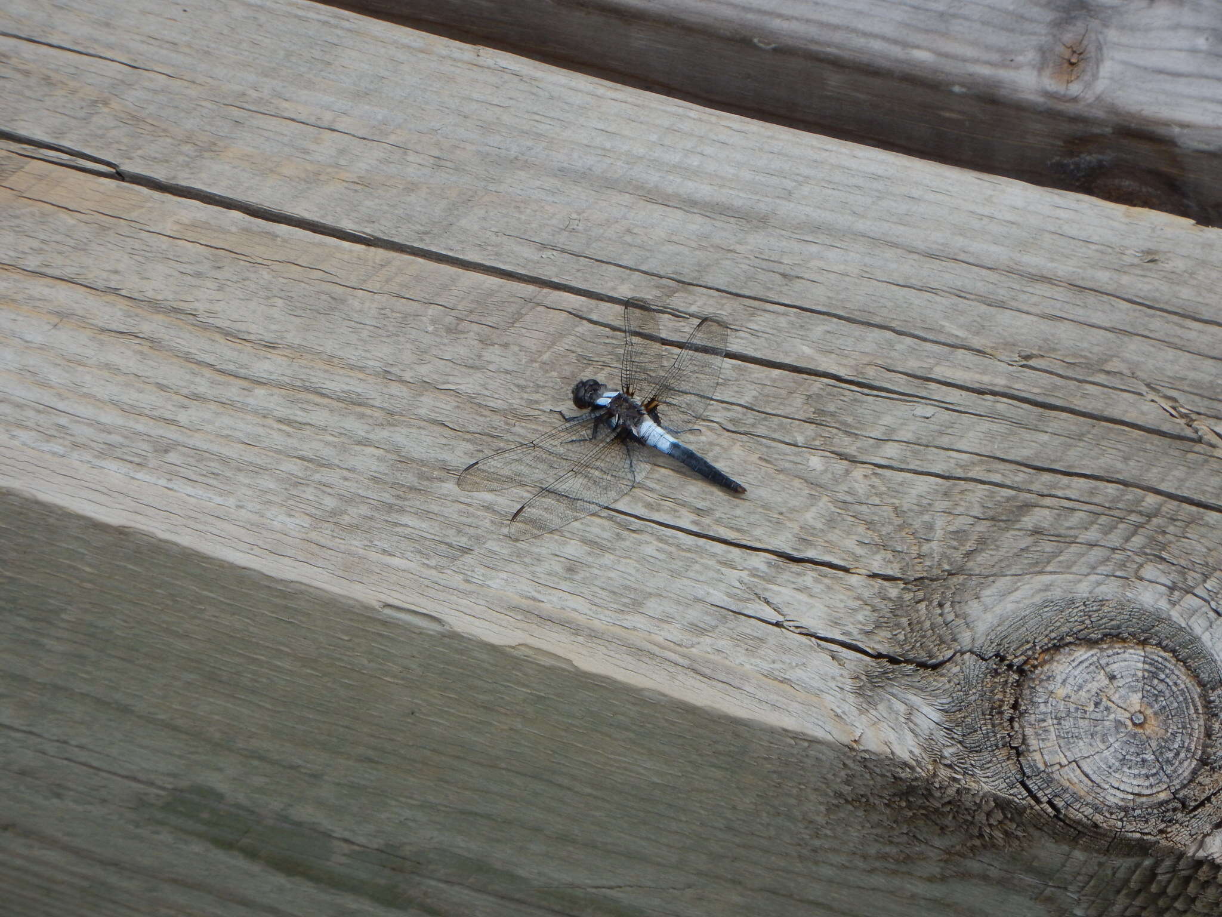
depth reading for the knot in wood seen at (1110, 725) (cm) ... 22.5
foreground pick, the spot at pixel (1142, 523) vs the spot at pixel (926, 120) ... spot at pixel (1142, 523)
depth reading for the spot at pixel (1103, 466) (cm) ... 25.5
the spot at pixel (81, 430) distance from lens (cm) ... 24.4
